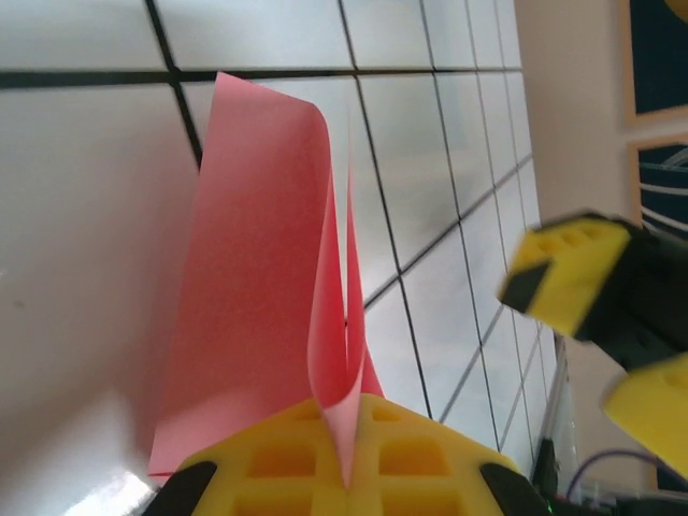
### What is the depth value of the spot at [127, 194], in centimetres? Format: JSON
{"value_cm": 10}

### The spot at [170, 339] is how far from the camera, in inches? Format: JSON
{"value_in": 4}

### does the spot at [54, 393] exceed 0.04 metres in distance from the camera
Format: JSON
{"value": true}

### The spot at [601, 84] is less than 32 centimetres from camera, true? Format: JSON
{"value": false}

